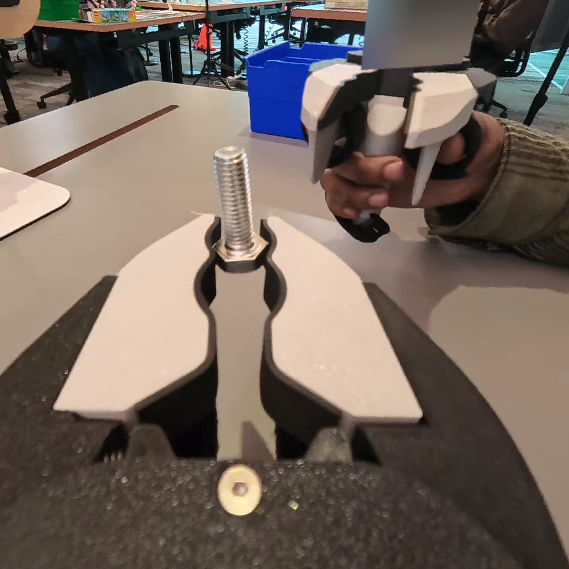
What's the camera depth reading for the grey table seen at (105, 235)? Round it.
It's 0.29m away.
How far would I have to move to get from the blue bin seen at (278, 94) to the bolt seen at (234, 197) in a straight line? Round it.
They're about 0.43m apart.
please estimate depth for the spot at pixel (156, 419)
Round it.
Roughly 0.07m.
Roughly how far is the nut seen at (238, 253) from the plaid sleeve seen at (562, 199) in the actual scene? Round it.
Somewhere around 0.27m.
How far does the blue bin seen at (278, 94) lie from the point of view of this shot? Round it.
I'd estimate 0.46m.
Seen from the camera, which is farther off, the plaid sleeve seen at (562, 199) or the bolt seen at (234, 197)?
I'd go with the plaid sleeve.
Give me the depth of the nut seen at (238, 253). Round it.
I'd say 0.11m.
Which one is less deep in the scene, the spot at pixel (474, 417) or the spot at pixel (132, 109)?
It's the spot at pixel (474, 417).
